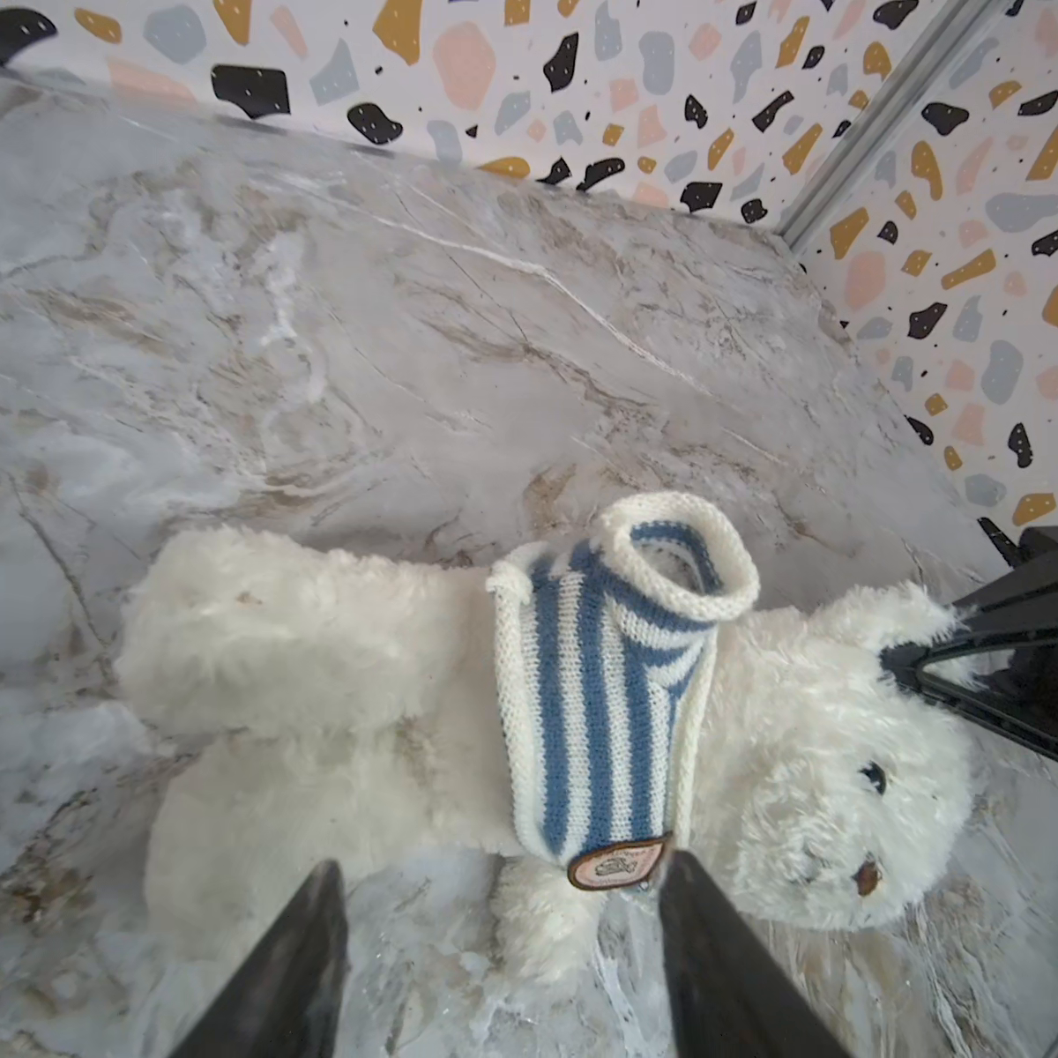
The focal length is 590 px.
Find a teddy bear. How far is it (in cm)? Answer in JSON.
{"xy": [562, 711], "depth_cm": 16.6}
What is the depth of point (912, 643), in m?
0.22
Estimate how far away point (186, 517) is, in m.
0.29
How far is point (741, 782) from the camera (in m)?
0.20
